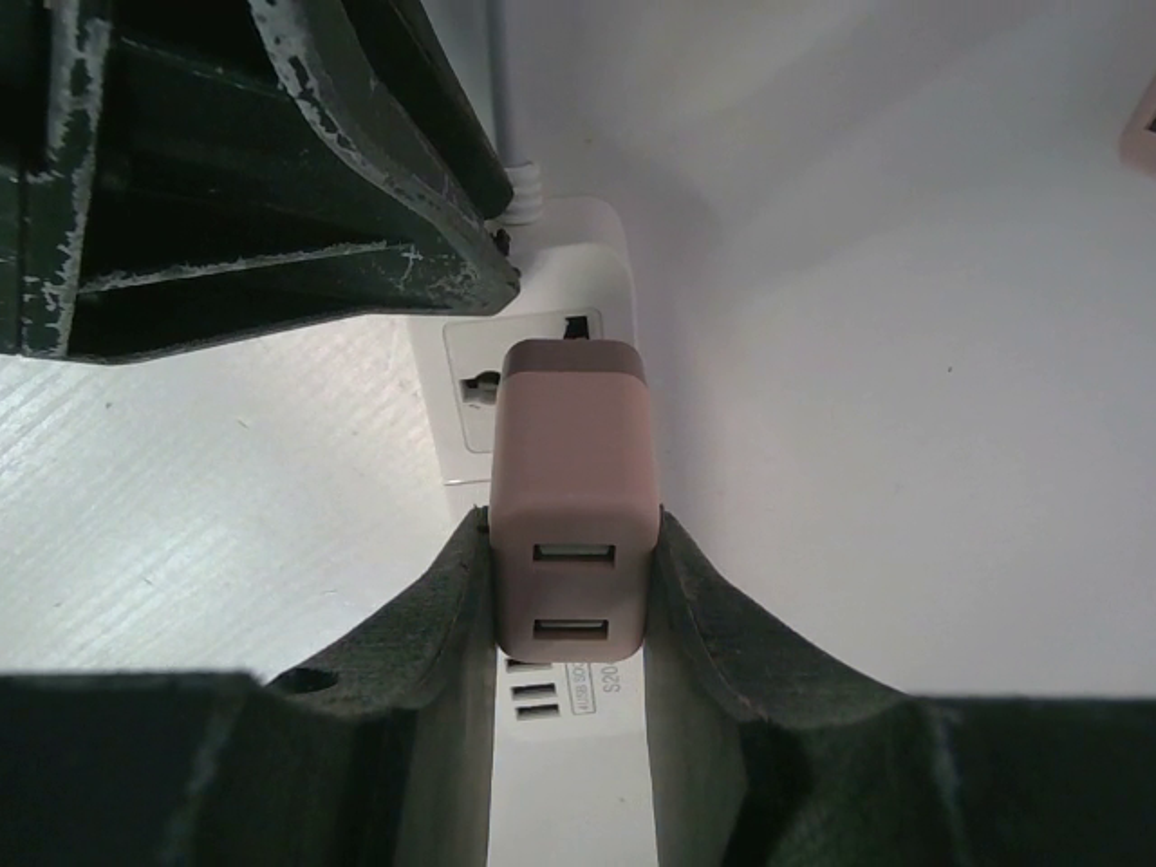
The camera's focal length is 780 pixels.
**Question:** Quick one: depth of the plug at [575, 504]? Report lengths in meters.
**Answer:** 0.112 m.

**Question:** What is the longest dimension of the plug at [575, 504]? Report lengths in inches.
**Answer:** 2.2 in.

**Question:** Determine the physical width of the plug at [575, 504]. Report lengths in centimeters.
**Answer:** 2.5 cm.

